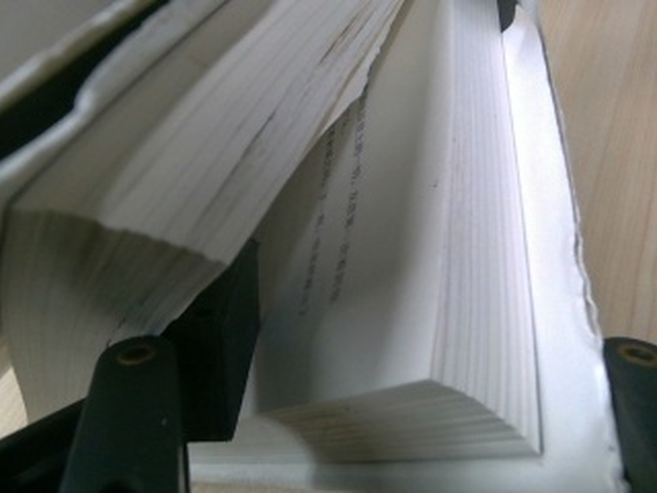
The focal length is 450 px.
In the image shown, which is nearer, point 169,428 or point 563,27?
point 169,428

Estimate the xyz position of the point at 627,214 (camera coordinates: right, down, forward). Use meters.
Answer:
(0.123, -0.013, 0.187)

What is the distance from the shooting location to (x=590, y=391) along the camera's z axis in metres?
0.063

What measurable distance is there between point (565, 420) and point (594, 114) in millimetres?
201

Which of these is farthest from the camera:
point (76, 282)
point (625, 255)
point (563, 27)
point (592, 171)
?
point (563, 27)

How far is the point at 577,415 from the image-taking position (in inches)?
2.45

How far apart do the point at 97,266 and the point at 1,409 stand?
248 mm

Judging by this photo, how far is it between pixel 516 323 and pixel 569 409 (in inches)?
0.56

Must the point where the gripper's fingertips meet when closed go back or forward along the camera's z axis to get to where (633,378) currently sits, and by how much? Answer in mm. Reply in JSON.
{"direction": "back", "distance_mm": 51}

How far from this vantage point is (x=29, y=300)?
0.074 meters

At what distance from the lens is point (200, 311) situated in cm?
7.6

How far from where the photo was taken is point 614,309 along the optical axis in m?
0.170

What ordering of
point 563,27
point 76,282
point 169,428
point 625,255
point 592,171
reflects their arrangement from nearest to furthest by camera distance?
point 169,428 → point 76,282 → point 625,255 → point 592,171 → point 563,27

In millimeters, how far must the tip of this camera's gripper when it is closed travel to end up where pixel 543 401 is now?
57

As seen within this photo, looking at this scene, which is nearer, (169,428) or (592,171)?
(169,428)

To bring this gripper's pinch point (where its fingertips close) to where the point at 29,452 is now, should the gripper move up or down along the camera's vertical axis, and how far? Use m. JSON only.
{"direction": "down", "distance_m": 0.019}

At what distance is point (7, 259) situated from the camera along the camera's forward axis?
0.069 metres

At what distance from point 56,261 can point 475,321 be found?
6.7 cm

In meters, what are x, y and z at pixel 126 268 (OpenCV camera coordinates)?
(-0.033, 0.004, 0.072)

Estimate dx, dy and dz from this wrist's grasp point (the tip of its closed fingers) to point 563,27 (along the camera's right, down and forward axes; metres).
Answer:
(0.126, -0.131, 0.140)

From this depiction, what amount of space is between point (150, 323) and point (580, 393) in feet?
0.229

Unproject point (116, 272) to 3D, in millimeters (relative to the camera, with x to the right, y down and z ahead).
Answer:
(-35, 4, 72)

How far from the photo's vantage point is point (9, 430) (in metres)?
0.237

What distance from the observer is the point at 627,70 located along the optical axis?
0.734 feet

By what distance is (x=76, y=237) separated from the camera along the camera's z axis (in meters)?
0.067

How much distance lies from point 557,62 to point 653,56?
42mm
